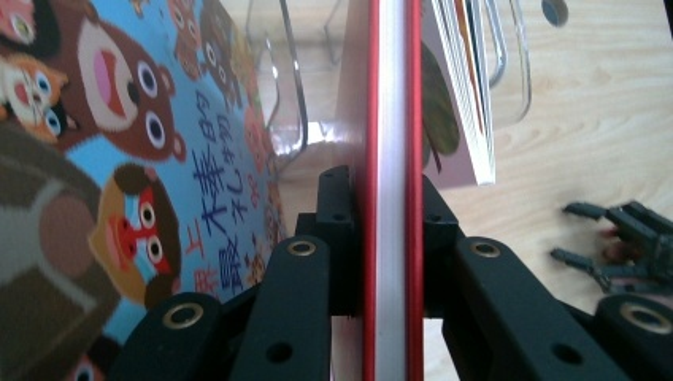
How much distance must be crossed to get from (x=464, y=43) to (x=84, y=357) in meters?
0.256

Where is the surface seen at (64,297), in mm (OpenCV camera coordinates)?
(-57, 23, 72)

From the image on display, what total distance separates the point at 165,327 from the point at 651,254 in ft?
1.637

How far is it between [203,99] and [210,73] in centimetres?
2.4

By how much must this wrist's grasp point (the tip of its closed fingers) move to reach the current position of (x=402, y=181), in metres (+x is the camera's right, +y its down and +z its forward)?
(0.005, -0.004, -0.035)

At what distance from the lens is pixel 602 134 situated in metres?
0.479

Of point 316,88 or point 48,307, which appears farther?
point 316,88

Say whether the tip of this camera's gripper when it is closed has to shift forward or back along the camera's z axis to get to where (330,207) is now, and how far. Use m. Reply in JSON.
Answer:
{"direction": "back", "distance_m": 0.021}

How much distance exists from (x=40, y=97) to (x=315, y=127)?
270mm

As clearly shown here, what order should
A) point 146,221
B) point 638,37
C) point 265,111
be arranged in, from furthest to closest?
1. point 638,37
2. point 265,111
3. point 146,221

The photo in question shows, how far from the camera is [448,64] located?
0.750 feet

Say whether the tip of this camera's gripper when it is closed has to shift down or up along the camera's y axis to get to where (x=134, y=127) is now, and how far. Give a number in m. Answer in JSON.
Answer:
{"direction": "up", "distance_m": 0.022}

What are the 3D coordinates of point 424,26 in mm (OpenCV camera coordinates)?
(60, -112, 234)

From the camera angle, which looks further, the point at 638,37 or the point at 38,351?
the point at 638,37

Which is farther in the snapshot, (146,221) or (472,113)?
(472,113)

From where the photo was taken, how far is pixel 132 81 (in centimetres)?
11.1

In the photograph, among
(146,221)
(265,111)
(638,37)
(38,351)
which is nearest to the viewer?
(38,351)

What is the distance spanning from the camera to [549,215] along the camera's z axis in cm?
43.1

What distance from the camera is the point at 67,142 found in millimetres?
80

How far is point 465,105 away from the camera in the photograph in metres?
0.233

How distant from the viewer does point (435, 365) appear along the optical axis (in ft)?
1.170

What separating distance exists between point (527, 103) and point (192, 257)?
237 mm

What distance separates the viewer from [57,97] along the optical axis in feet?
0.262

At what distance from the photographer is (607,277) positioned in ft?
1.267

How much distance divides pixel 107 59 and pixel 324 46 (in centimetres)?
27.8

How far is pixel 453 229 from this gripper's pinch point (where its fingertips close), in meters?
0.036

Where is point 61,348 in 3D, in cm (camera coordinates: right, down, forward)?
(-5.6, 3.2, 7.0)
